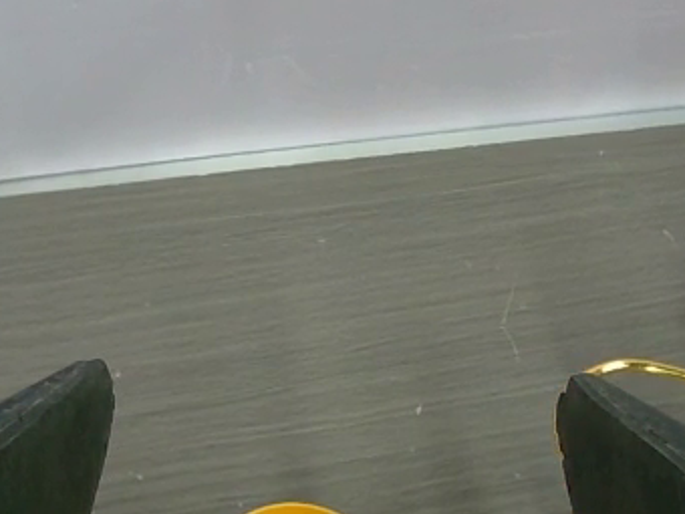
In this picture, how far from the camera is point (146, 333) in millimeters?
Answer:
541
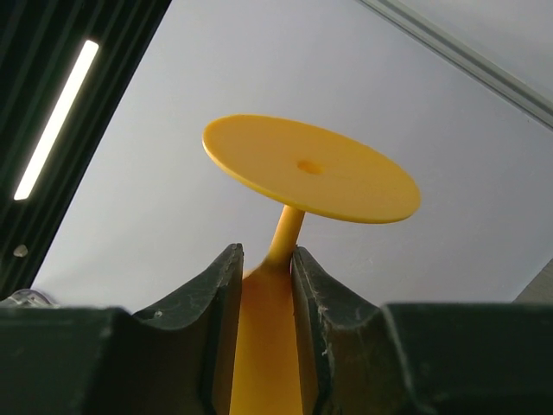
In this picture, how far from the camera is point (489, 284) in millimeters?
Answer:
729
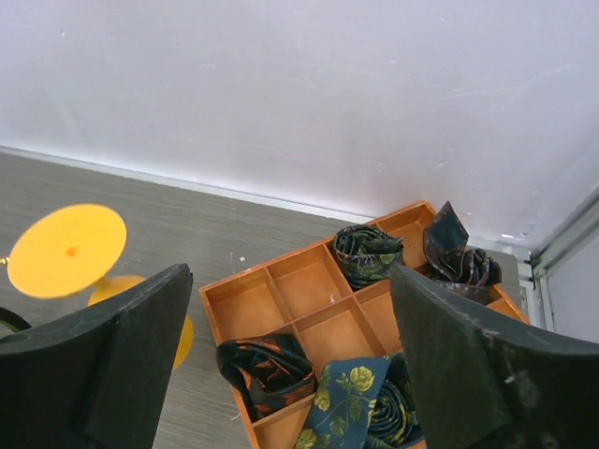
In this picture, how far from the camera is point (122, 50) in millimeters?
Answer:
467
